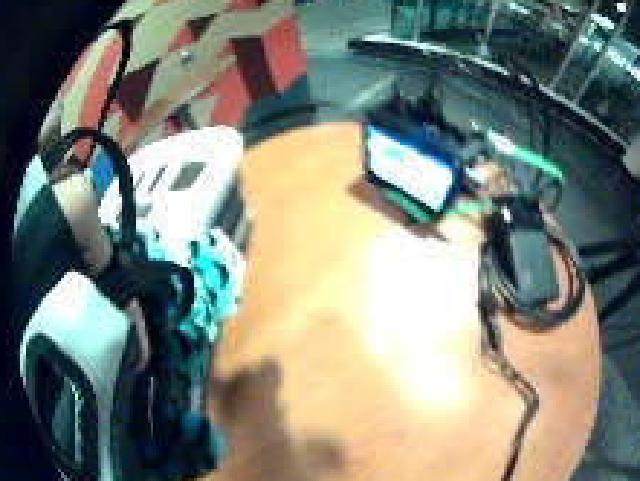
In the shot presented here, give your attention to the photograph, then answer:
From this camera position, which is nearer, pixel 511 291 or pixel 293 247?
pixel 511 291

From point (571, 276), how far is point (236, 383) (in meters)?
0.469

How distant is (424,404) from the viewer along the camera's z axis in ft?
0.608

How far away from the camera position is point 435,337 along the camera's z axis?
217 millimetres

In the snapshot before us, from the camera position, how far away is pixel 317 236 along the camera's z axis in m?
0.315

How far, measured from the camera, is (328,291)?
27.4cm

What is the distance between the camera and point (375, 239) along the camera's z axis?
29.2cm

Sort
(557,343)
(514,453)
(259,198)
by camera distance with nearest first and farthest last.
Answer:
(514,453) < (557,343) < (259,198)

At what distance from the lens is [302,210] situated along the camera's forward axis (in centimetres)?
34.2

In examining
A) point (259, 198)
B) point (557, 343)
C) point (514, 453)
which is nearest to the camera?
point (514, 453)

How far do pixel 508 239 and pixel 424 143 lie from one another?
0.149 metres

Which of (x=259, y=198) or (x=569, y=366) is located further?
(x=259, y=198)

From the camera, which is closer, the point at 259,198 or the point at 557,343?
the point at 557,343

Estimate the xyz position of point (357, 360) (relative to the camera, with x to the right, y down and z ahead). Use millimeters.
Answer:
(35, 126, 227)

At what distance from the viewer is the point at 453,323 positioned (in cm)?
21.8

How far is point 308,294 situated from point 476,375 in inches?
8.40

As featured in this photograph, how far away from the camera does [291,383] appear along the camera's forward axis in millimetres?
230

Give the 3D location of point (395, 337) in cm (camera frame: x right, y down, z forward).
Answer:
(7.6, 10.3, 22.8)

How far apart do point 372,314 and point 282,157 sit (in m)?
0.311

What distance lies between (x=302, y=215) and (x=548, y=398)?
40.6cm

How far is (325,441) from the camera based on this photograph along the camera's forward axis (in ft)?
0.620

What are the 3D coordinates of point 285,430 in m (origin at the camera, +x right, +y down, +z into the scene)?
(-0.053, 0.201, 0.205)

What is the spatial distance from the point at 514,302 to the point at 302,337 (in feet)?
0.797
